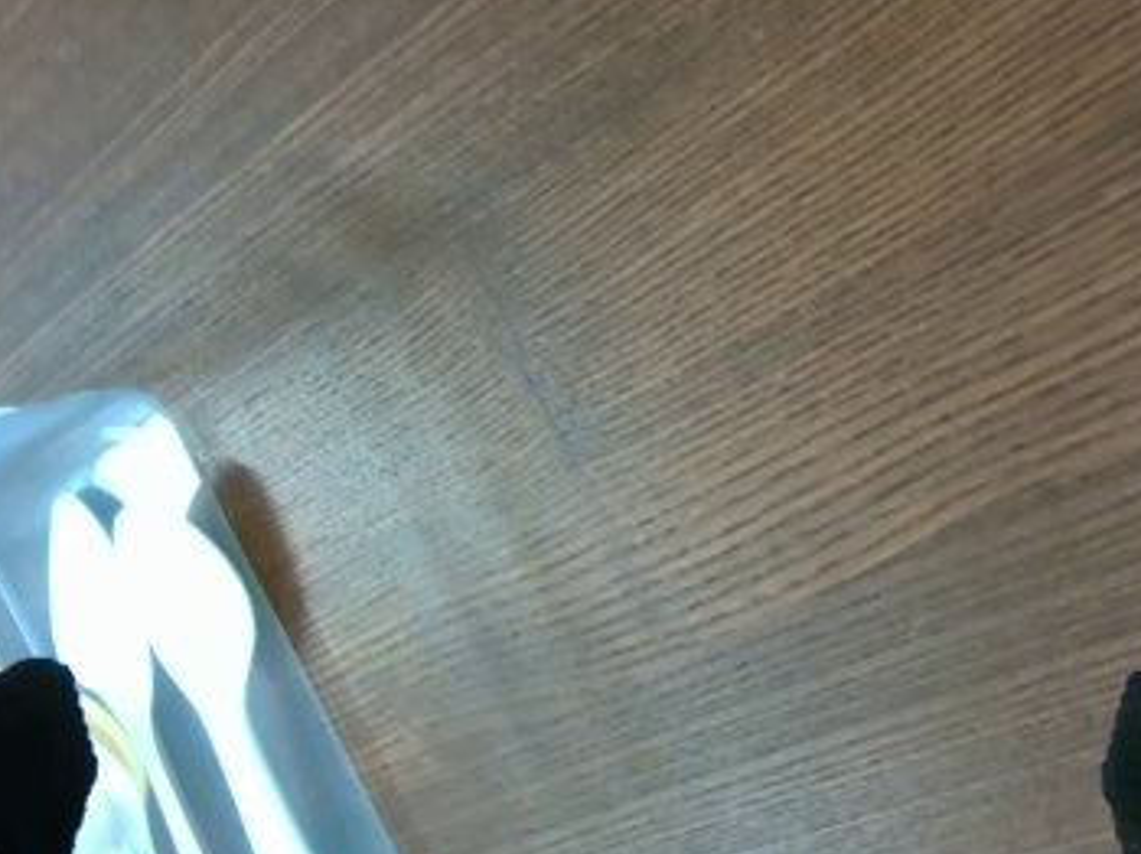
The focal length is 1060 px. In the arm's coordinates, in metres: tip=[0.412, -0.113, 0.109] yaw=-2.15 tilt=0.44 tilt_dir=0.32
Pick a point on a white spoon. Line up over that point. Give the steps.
White spoon: at (184, 581)
Where the gripper would land: (814, 418)
Offset right in the picture ≈ -0.151 m
Offset up in the picture ≈ -0.054 m
Picture right, in the arm's axes = (cos(yaw), sin(yaw)) = (cos(-2.15), sin(-2.15)) = (-0.547, -0.837)
Picture up, in the arm's axes = (-sin(yaw), cos(yaw)) = (0.837, -0.547)
Move = offset right · picture right + offset up · picture up = -0.151 · (-0.547, -0.837) + (-0.054) · (0.837, -0.547) = (0.037, 0.156) m
New position = tip + move = (0.412, -0.113) + (0.037, 0.156) = (0.449, 0.043) m
Length of the move = √(0.037² + 0.156²) = 0.160 m
Lined up to begin with (within 0.02 m)? 0.160 ≥ 0.02, so no
